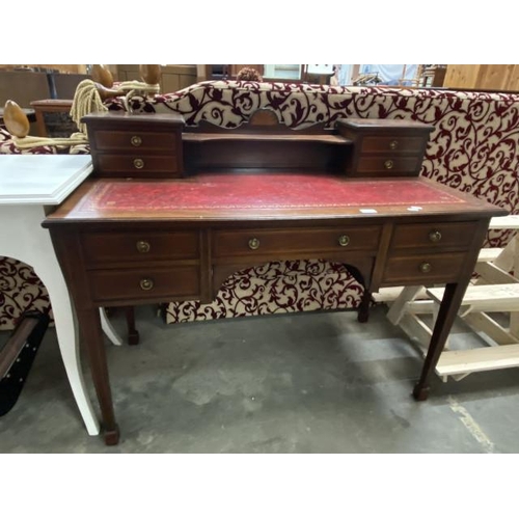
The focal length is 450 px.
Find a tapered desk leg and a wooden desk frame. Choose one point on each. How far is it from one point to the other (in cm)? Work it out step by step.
Tapered desk leg: pixel (99, 371), depth ≈ 126.9 cm
Wooden desk frame: pixel (255, 235), depth ≈ 117.3 cm
Offset in the image plane ≈ 58.1 cm
Depth offset = 126.9 - 117.3 = 9.6 cm
Straight-line distance = √(offset in the image plane² + depth offset²) = √(58.1² + 9.6²) = 58.9 cm
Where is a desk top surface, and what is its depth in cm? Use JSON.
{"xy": [263, 198], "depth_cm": 125.7}
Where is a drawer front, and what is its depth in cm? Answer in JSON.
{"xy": [294, 242], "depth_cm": 120.4}
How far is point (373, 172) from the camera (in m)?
1.500
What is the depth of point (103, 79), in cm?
145.8
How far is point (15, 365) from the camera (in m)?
1.529
